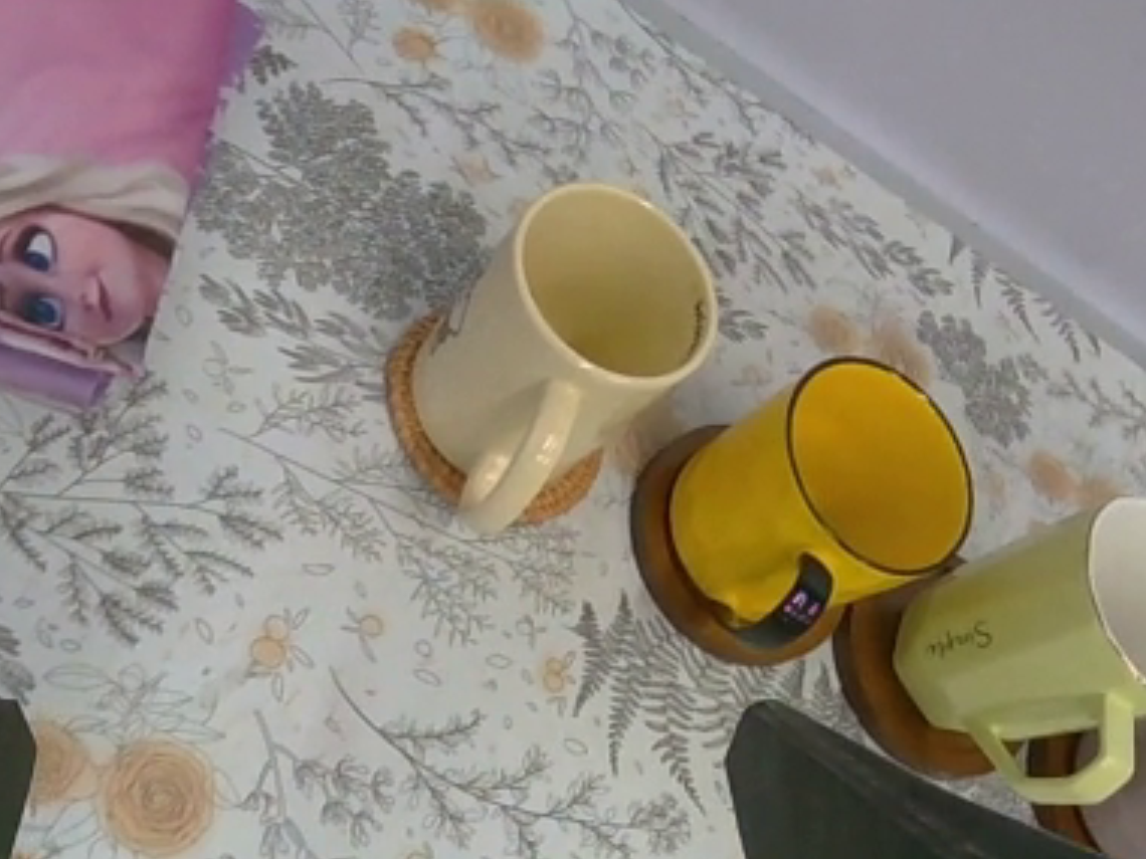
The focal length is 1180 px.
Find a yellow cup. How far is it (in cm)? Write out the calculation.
Pixel: (782, 556)
Edges: (701, 588), (944, 420)
Span in pixels = sqrt((944 - 701)^2 + (588 - 420)^2) = 295 px
Real span ≈ 11.4 cm
Depth = focal length * real span / span in pixels = 1180 * 11.4 / 295 = 45.6 cm
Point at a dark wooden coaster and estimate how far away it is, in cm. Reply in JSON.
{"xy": [689, 610], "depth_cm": 48.8}
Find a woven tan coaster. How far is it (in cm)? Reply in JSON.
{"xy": [414, 441], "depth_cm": 46.7}
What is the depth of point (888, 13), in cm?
58.5
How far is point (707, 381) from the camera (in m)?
0.544
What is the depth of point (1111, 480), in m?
0.633
